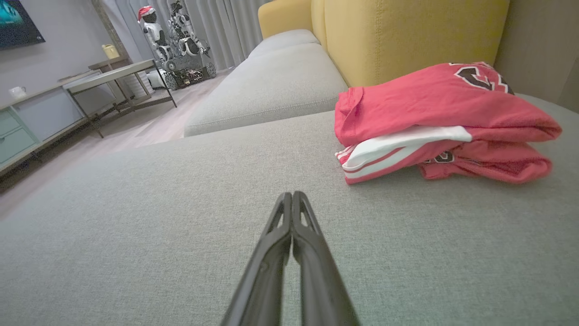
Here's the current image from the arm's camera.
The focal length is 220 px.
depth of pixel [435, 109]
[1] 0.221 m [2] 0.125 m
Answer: 1
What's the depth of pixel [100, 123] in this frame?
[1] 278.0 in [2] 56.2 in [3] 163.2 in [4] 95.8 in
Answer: 4
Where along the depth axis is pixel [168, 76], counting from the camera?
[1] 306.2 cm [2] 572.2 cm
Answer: 1
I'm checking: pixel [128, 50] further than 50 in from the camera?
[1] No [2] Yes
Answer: 2
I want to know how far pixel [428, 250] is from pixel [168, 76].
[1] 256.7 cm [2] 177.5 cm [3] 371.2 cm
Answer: 3
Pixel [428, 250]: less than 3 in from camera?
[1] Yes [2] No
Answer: 2
